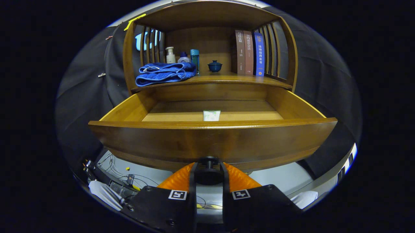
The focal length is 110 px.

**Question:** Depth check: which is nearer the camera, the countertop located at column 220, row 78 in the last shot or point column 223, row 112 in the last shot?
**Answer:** countertop located at column 220, row 78 in the last shot

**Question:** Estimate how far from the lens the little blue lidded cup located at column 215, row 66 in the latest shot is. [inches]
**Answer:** 17.1

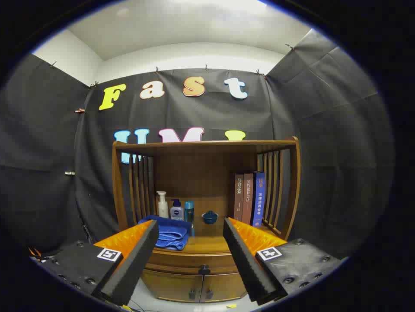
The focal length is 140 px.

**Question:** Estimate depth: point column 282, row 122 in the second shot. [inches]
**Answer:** 48.1

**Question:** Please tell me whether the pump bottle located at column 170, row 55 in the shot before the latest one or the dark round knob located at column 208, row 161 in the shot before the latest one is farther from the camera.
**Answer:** pump bottle

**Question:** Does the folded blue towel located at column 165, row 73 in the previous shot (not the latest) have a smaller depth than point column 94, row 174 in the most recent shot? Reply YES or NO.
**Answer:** YES

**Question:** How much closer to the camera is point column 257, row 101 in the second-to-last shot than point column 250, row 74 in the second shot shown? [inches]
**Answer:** 37.8

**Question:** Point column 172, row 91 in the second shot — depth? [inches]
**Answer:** 47.6

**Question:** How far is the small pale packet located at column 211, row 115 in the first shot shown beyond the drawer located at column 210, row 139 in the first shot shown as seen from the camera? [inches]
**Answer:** 7.7

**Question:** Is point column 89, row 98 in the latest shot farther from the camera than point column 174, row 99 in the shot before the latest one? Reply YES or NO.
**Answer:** YES

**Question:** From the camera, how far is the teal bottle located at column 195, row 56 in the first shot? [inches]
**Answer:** 15.4

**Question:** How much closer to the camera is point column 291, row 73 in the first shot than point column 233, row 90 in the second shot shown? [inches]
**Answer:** 41.3

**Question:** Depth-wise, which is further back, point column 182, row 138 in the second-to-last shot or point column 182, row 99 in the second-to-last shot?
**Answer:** point column 182, row 99 in the second-to-last shot

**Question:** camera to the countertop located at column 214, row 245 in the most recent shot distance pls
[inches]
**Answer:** 15.5

